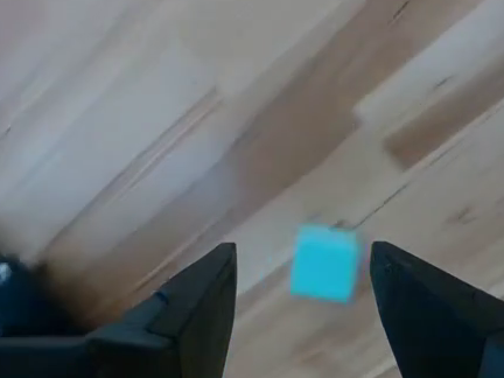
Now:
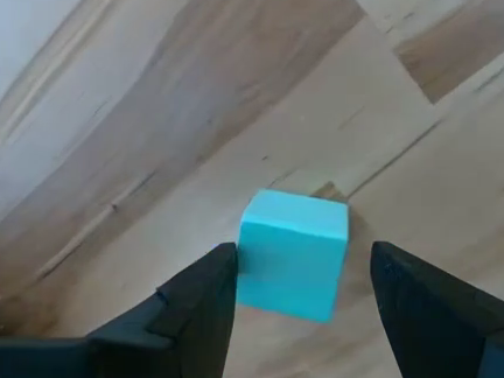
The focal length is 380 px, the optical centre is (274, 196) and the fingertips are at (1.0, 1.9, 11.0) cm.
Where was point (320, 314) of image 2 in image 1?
[345, 296]
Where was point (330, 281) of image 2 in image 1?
[350, 275]
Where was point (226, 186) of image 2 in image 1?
[277, 222]
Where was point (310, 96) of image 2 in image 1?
[331, 167]
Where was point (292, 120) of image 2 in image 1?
[320, 182]
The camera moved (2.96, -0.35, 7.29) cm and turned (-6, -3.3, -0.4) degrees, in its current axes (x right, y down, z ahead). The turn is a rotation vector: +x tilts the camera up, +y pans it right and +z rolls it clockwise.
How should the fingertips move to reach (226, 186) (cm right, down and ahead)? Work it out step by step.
In image 1: (277, 222)
Lens distortion: small
With the camera's turn undone = (277, 222) rotated by (6, 3.3, 0.4) degrees = (299, 182)
Disparity in x = 299 - 226 = 73 px
Pixels from centre = 299 - 274 = 25 px
Depth = (focal length × move right - pixels from centre × move ahead) / disparity = (380 × 2.96 - 25 × 7.29) / 73 = (1124.8 - 182.25) / 73 = 942.55 / 73 = 12.9 cm
Right of the camera = (x - centre x) × depth / focal length = (226 - 274) × 12.9 / 380 = -1.6 cm
Down from the camera = (y - centre y) × depth / focal length = (186 - 196) × 12.9 / 380 = -0.3 cm
From the fingertips = (right, down, depth) - fingertips = (-1.6, -0.3, 12.9) - (1.0, 1.9, 11.0) = (-2.6, -2.2, 1.9) cm
Would the fingertips close on that exact spot? no
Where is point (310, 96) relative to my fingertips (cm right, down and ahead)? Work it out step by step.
In image 1: (331, 167)
Lens distortion: small
With the camera's turn undone = (331, 167) rotated by (6, 3.3, 0.4) degrees = (355, 126)
Disparity in x = 355 - 310 = 45 px
Pixels from centre = 355 - 274 = 81 px
Depth = (focal length × move right - pixels from centre × move ahead) / disparity = (380 × 2.96 - 81 × 7.29) / 45 = (1124.8 - 590.49) / 45 = 534.31 / 45 = 11.9 cm
Right of the camera = (x - centre x) × depth / focal length = (310 - 274) × 11.9 / 380 = 1.1 cm
Down from the camera = (y - centre y) × depth / focal length = (96 - 196) × 11.9 / 380 = -3.1 cm
From the fingertips = (right, down, depth) - fingertips = (1.1, -3.1, 11.9) - (1.0, 1.9, 11.0) = (0.1, -5.0, 0.9) cm
Would the fingertips close on that exact spot? no
